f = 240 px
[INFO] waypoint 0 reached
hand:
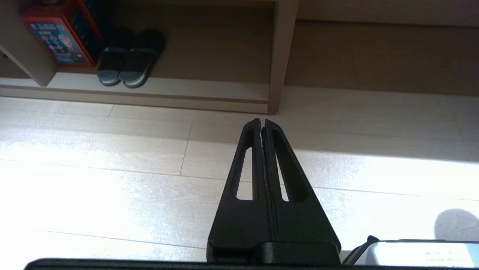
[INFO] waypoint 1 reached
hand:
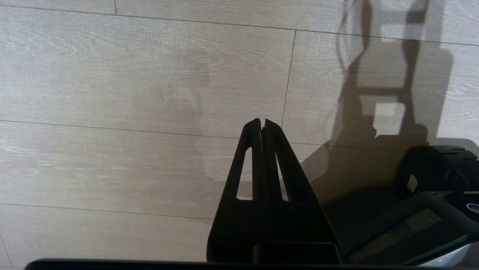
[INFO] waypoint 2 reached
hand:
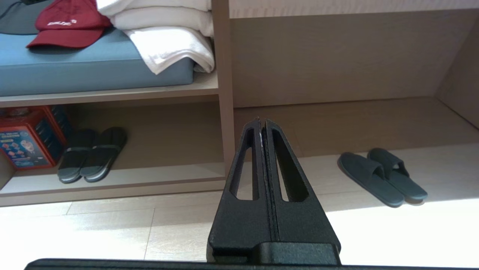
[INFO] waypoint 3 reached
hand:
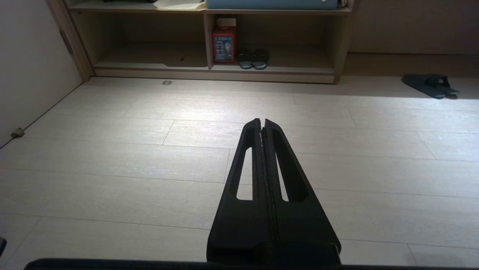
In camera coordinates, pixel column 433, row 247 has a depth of 75.4 cm.
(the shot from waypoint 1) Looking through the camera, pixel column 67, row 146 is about 48.0 cm away.
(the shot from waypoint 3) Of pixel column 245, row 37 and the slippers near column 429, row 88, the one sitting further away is pixel column 245, row 37.
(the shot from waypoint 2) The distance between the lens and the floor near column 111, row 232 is 79.5 cm.
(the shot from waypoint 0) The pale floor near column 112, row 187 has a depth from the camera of 74.5 cm.
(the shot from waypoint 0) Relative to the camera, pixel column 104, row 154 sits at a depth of 79.9 cm.
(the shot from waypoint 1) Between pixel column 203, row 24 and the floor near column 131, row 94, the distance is 17.7 cm.
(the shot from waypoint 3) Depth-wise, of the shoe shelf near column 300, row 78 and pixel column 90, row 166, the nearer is pixel column 90, row 166.
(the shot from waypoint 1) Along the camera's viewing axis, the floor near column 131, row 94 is 43.5 cm out.
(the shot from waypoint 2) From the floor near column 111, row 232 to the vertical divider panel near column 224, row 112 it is 55.0 cm.
